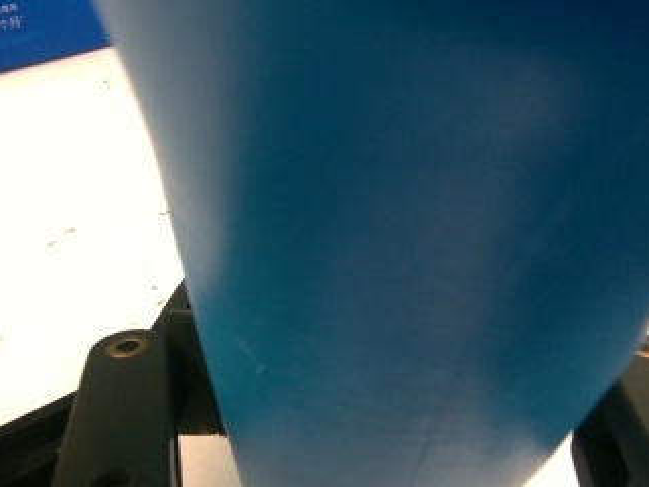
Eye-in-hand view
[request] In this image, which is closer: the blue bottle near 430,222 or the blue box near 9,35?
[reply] blue bottle
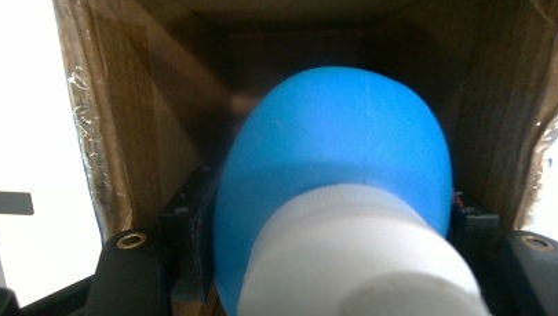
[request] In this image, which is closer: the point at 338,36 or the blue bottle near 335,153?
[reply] blue bottle near 335,153
